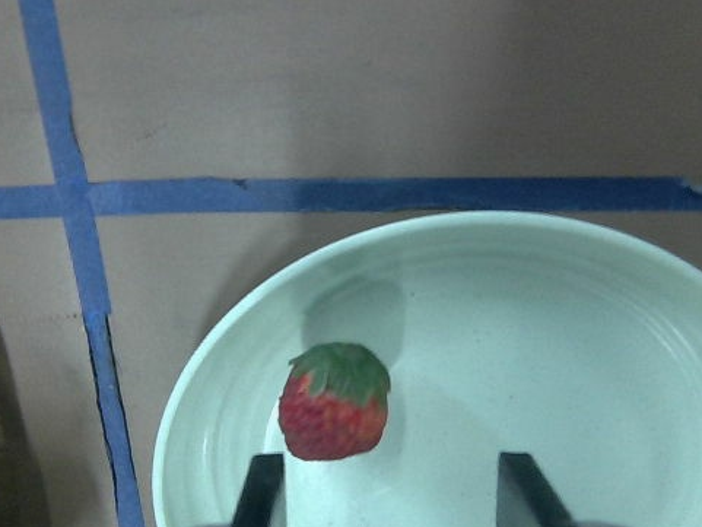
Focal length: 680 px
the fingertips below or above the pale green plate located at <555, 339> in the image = Below.
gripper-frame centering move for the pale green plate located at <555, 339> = 4.9 centimetres to the right, then 2.5 centimetres up.
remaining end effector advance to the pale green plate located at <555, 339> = 4.8 centimetres.
